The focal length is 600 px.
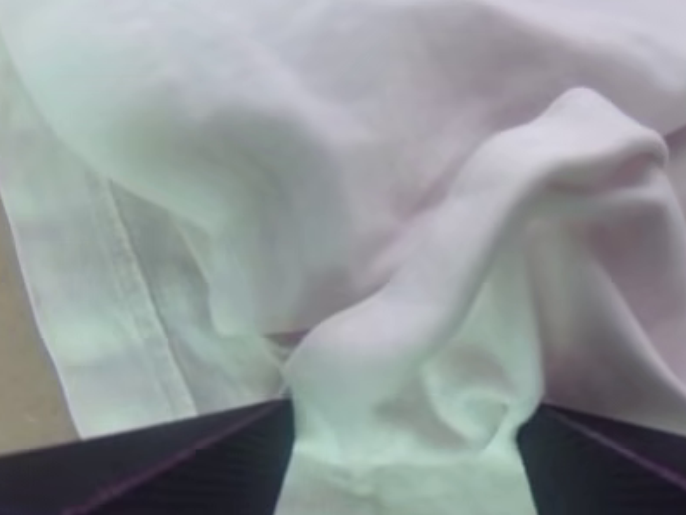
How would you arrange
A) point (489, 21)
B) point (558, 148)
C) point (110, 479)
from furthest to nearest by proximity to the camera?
1. point (489, 21)
2. point (558, 148)
3. point (110, 479)

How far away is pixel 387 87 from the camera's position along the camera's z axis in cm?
11.8

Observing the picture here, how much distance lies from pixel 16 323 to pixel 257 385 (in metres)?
0.06

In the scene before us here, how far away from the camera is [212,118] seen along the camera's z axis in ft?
0.35

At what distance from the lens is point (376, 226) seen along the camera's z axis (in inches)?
4.37

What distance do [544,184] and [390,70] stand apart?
0.04 meters

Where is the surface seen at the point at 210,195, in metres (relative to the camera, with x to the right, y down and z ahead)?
(-0.026, -0.012, 0.112)

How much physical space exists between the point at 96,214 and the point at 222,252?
0.05 metres

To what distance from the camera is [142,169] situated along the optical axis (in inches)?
4.41

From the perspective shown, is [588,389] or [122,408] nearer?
[588,389]

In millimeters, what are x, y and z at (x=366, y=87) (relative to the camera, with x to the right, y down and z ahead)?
(4, -34, 117)

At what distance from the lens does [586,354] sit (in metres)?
0.10

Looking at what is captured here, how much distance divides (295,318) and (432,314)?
1.13 inches

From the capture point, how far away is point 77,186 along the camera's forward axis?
0.469 feet

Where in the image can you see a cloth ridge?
(584, 141)

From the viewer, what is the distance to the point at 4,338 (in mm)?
130

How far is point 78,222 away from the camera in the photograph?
140 mm

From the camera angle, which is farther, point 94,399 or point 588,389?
point 94,399
